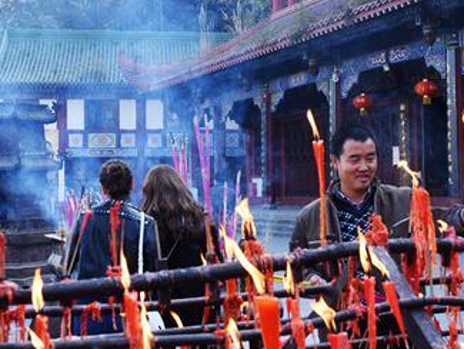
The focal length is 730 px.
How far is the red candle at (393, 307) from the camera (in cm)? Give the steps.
Edge pixels: (387, 280), (402, 333)
Physical span ≈ 13.7 cm
Span in the image = √((402 - 387)² + (333 - 280)²) = 55 px
Distance = focal length × physical span / span in the image = 730 × 13.7 / 55 = 181.8 cm
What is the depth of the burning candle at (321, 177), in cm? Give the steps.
Edge pixels: (312, 111), (326, 243)
Physical span ≈ 32.4 cm
Span in the image = √((326 - 312)² + (243 - 111)²) = 133 px
Distance = focal length × physical span / span in the image = 730 × 32.4 / 133 = 177.8 cm
